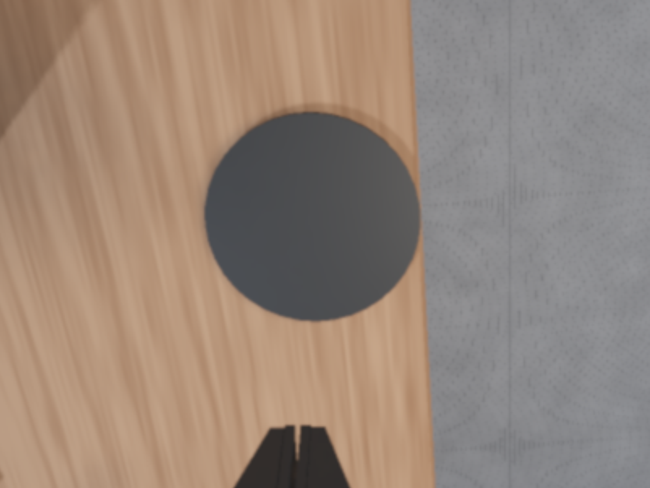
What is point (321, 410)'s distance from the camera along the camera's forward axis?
321 mm

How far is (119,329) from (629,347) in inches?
35.16

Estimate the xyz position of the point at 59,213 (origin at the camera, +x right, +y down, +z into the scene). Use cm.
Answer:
(-11.4, -1.3, 29.5)

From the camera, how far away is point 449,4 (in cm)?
85.0

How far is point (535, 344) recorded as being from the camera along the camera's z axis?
3.258ft

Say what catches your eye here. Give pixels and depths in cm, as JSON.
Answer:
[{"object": "coaster", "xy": [312, 216], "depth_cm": 28.7}]

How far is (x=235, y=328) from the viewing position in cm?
30.9

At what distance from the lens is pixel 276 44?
0.884ft

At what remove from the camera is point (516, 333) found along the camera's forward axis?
98.8cm

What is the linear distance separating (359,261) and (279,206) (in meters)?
0.04

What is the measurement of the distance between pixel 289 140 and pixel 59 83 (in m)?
0.09

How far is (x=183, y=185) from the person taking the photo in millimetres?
289

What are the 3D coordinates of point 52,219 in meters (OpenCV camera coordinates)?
(-0.118, -0.010, 0.296)

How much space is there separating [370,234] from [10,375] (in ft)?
0.60

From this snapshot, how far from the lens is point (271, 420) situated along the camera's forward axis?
0.32 meters
